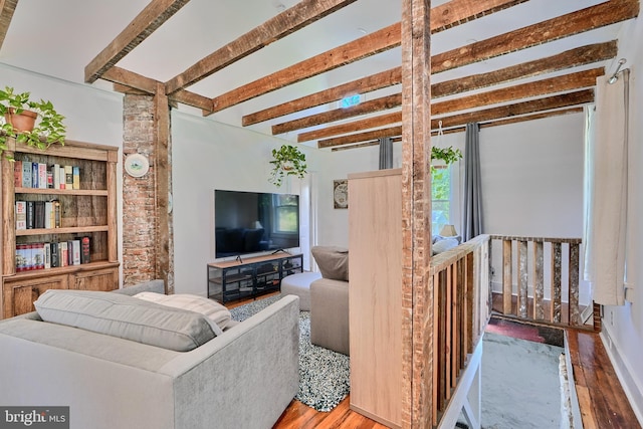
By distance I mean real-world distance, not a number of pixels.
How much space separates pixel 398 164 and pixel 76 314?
541 centimetres

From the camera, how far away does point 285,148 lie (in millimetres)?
4898

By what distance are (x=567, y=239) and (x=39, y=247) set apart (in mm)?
5377

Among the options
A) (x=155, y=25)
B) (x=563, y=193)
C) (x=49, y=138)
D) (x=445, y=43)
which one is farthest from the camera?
(x=563, y=193)

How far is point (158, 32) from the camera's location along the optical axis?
2783 millimetres

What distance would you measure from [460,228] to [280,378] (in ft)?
14.2

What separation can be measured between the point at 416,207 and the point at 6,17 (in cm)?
294

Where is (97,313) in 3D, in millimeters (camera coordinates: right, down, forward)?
(-1061, 472, 1382)

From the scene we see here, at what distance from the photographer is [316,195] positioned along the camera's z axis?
6531 mm

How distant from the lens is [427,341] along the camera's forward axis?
145cm

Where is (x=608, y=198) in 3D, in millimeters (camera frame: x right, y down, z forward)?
(2322, -130, 2357)

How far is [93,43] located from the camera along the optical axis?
261 centimetres

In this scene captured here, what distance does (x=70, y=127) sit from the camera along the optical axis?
2.93 m

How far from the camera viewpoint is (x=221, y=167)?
437 cm

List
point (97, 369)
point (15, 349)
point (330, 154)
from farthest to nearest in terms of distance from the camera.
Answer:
point (330, 154)
point (15, 349)
point (97, 369)

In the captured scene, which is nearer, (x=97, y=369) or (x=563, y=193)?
(x=97, y=369)

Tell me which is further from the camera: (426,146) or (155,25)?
(155,25)

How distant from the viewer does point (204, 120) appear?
416 centimetres

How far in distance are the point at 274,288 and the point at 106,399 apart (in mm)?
3561

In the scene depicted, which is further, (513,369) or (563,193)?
(563,193)

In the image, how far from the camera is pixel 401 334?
62.0 inches

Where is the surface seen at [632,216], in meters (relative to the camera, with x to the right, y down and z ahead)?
(2.29, 0.01, 2.14)

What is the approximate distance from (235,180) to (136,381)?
3.76 meters
